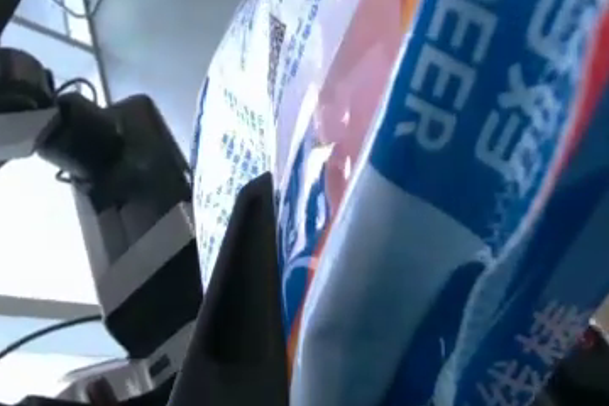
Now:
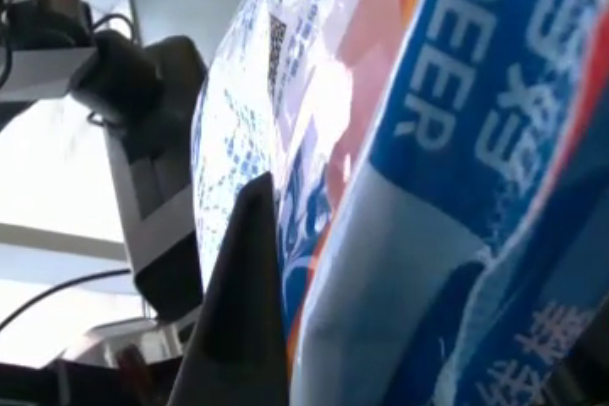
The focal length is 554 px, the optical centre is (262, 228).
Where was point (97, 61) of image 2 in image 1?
[60, 121]
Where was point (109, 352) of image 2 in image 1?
[82, 390]
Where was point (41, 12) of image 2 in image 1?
[5, 80]
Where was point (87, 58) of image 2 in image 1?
[50, 118]
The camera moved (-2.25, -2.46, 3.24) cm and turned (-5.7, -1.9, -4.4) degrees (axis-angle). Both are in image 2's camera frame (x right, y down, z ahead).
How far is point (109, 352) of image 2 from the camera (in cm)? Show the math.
Same point in image 1: (82, 390)
Lens distortion: small
Without the rotation = (82, 390) rotated by (5.7, 1.9, 4.4) degrees = (96, 317)
Disparity in y = 317 − 352 = -35 px
Pixels from centre = 317 − 228 = 89 px
Depth = (focal length × move down − pixels from centre × move ahead) / disparity = (554 × (-2.46) − 89 × 3.24) / (-35) = (-1362.84 − 288.36) / (-35) = -1651.2 / (-35) = 47.2 cm
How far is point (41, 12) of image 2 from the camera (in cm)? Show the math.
Same point in image 1: (5, 80)
Lens distortion: small
Without the rotation = (5, 80) rotated by (5.7, 1.9, 4.4) degrees = (33, 3)
Disparity in y = 3 − 12 = -9 px, too small to triangulate
Estimated depth ≈ 46.2 cm
